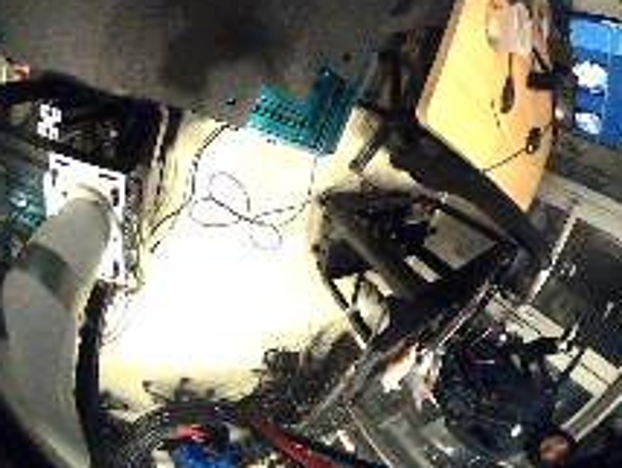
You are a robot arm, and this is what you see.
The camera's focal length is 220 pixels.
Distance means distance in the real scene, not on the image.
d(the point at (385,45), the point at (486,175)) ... 92.1 cm
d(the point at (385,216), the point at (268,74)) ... 110.3 cm
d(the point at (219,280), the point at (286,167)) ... 80.1 cm
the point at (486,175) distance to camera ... 46.1 cm
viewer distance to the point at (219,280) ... 131.6 cm
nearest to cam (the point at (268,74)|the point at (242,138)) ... the point at (268,74)
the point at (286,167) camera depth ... 107.2 cm
